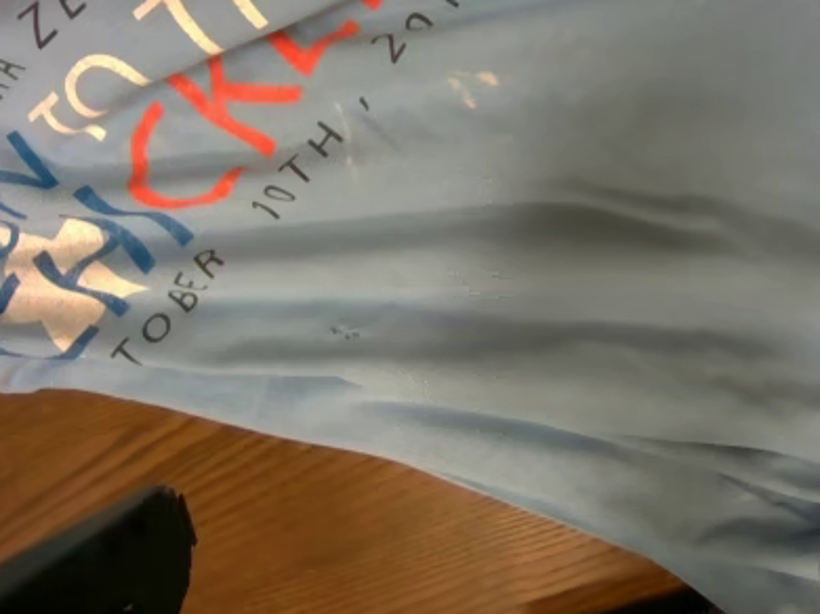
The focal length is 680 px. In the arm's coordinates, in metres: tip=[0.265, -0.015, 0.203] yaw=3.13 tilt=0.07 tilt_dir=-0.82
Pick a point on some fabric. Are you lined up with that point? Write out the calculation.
Fabric: at (631, 205)
Going straight down, the gripper lands at: (533, 171)
Offset right in the picture ≈ 0.042 m
Offset up in the picture ≈ -0.015 m
Picture right, in the arm's axes = (cos(yaw), sin(yaw)) = (cos(3.13), sin(3.13)) = (-1.000, 0.012)
Picture up, in the arm's axes = (-sin(yaw), cos(yaw)) = (-0.012, -1.000)
Move = offset right · picture right + offset up · picture up = 0.042 · (-1.000, 0.012) + (-0.015) · (-0.012, -1.000) = (-0.042, 0.016) m
Target = tip + move = (0.265, -0.015) + (-0.042, 0.016) = (0.223, 0.001) m
Distance to move = √((-0.042)² + 0.016²) = 0.045 m
Lined up (within 0.02 m)? 0.045 ≥ 0.02, so no
